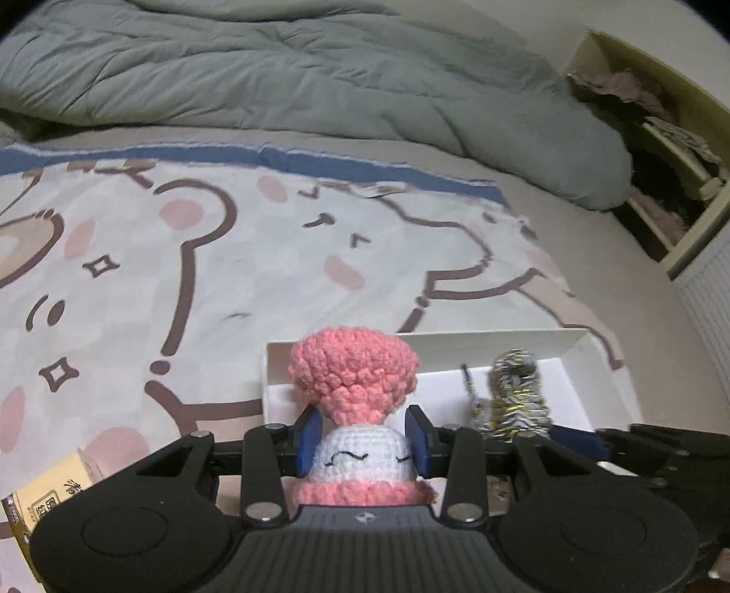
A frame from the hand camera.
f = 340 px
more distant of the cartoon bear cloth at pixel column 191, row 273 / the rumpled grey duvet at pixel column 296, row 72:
rumpled grey duvet
